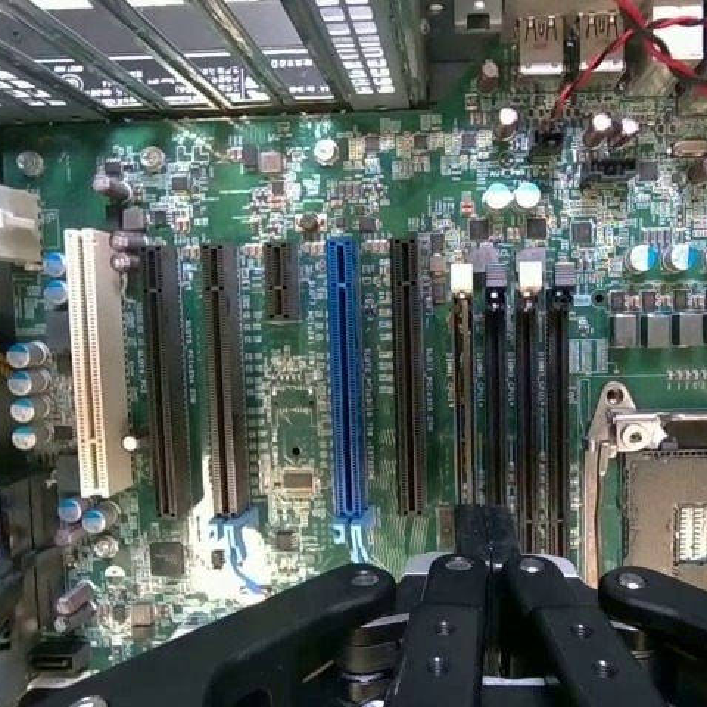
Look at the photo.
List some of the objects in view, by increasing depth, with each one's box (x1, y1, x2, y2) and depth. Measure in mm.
white plastic connector: [517, 261, 544, 295]; 175 mm
white plastic connector: [449, 264, 474, 295]; 176 mm
white plastic connector: [65, 230, 133, 496]; 185 mm

